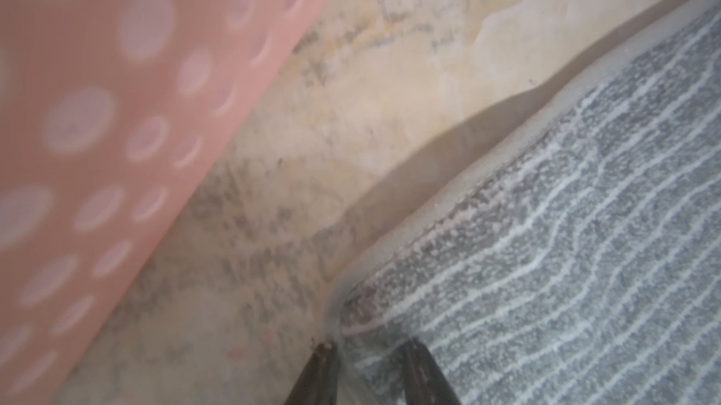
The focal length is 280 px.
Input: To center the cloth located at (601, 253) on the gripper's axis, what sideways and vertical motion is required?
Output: It's 8.6 cm to the right and 2.3 cm up in the gripper's frame.
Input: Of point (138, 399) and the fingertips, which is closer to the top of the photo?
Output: The fingertips are nearer the top of the photo than point (138, 399).
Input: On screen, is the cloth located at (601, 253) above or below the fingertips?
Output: In the 2D image, the cloth located at (601, 253) is above the fingertips.
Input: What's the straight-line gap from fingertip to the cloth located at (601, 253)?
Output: Estimated at 9.1 cm.
